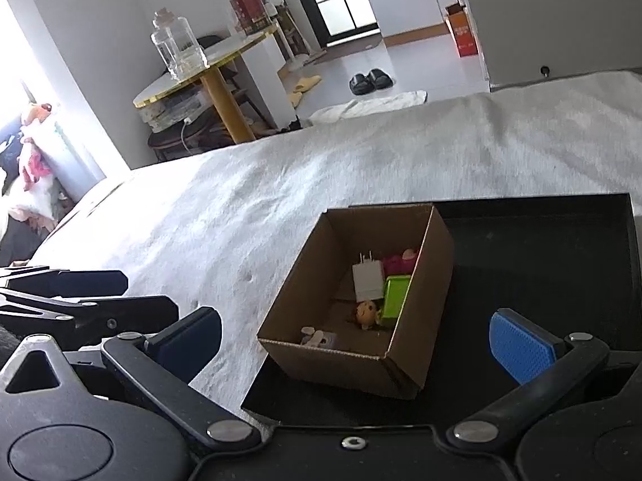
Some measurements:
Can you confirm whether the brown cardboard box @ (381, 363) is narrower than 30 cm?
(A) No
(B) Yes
(B)
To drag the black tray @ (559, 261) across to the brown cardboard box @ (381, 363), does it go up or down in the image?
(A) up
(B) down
(B)
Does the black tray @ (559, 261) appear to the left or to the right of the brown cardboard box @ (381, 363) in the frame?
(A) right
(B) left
(A)
